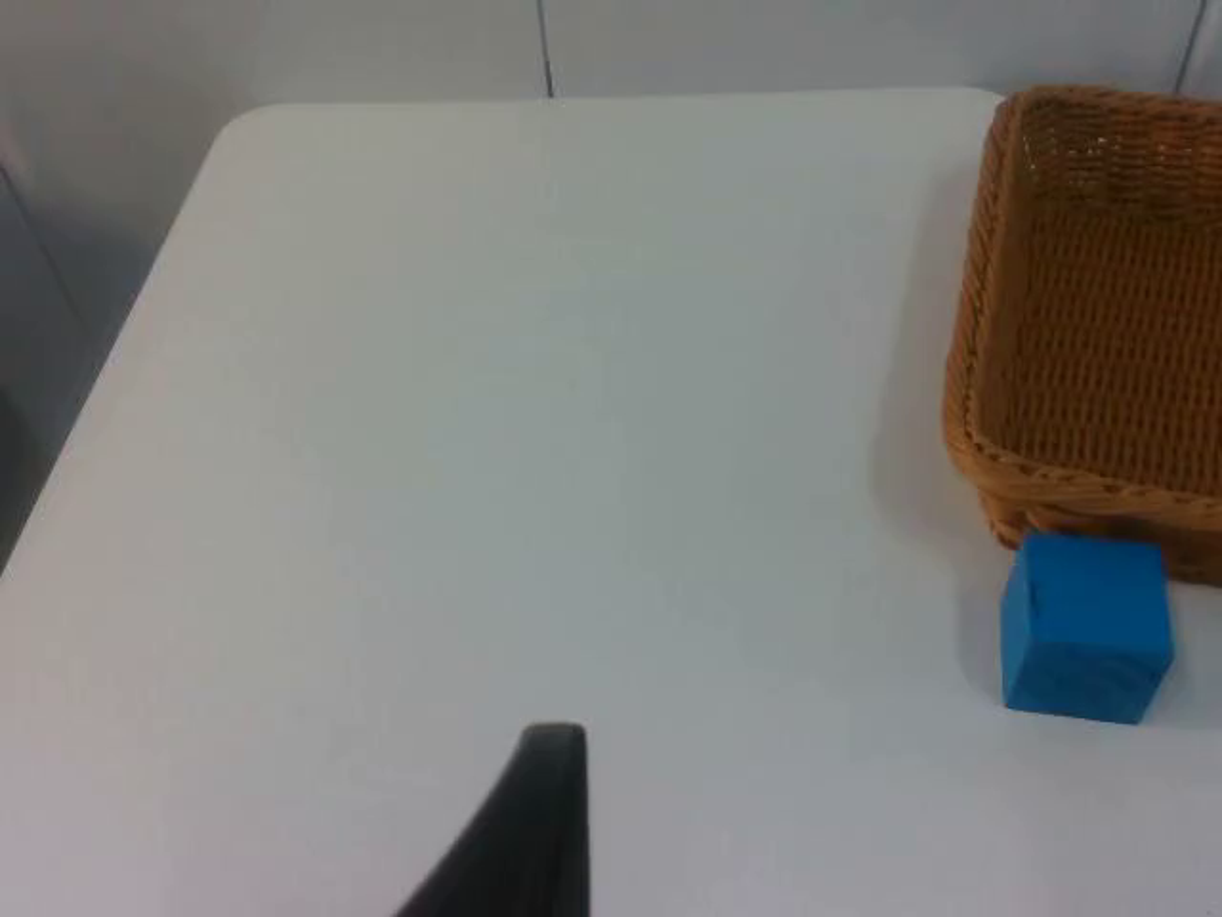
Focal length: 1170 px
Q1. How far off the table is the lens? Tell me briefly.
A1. It's 0.403 meters up.

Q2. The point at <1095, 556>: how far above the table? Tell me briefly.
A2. Its height is 0.048 meters.

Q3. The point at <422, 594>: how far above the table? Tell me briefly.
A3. Its height is 0.000 meters.

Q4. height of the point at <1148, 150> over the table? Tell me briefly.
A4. Its height is 0.041 meters.

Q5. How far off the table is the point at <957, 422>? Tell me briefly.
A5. It's 0.065 meters up.

